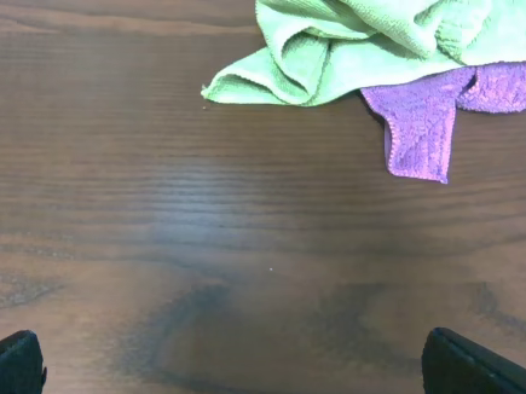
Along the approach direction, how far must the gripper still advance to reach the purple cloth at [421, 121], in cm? 15.6
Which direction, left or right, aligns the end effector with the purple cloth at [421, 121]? right
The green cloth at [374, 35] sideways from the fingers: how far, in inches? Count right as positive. 3.6
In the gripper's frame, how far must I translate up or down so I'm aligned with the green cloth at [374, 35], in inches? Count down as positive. -2.9
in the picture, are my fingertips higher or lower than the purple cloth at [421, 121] lower
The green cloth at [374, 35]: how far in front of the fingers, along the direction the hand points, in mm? 201
